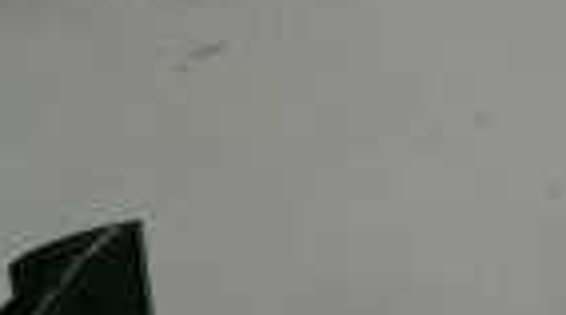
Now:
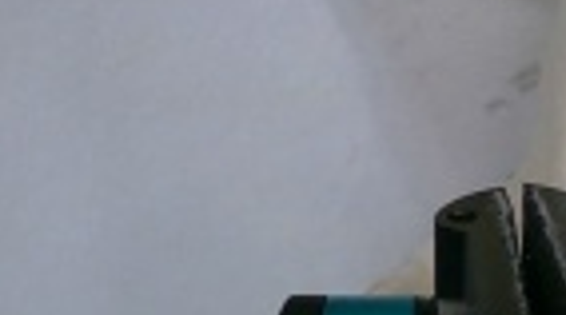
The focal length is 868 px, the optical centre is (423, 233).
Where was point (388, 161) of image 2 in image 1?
[110, 108]
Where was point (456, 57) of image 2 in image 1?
[151, 47]
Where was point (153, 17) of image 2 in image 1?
out of view
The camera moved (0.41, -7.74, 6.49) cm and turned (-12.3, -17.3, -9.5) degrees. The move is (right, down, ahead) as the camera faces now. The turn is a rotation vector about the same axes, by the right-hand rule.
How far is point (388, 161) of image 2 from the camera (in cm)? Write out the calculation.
Same point in image 1: (110, 108)
Lens distortion: small
Without the rotation = (110, 108) rotated by (12.3, 17.3, 9.5) degrees = (415, -108)
Disparity in y = -108 - 161 = -269 px
Pixels from centre = -108 - 233 = -341 px
Depth = (focal length * move down - pixels from centre * move ahead) / disparity = (868 * (-7.74) - (-341) * 6.49) / (-269) = (-6718.32 - (-2213.09)) / (-269) = -4505.23 / (-269) = 16.7 cm
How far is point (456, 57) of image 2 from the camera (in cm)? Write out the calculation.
Same point in image 1: (151, 47)
Lens distortion: small
Without the rotation = (151, 47) rotated by (12.3, 17.3, 9.5) degrees = (462, -171)
Disparity in y = -171 - 57 = -228 px
Pixels from centre = -171 - 233 = -404 px
Depth = (focal length * move down - pixels from centre * move ahead) / disparity = (868 * (-7.74) - (-404) * 6.49) / (-228) = (-6718.32 - (-2621.96)) / (-228) = -4096.36 / (-228) = 18.0 cm
